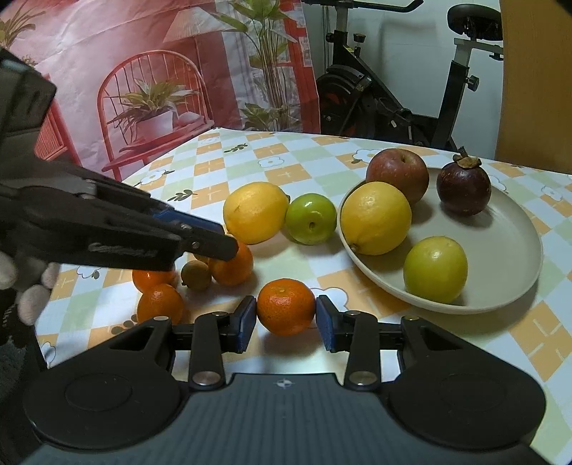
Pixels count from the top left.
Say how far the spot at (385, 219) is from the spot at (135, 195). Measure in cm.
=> approx. 17.9 cm
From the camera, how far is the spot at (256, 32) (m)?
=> approx. 0.814 m
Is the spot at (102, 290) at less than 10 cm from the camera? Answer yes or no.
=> no
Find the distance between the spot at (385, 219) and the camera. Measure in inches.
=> approx. 7.0 in
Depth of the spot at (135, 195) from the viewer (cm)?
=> approx. 16.8 cm
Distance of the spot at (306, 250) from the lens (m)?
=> approx. 0.236 m
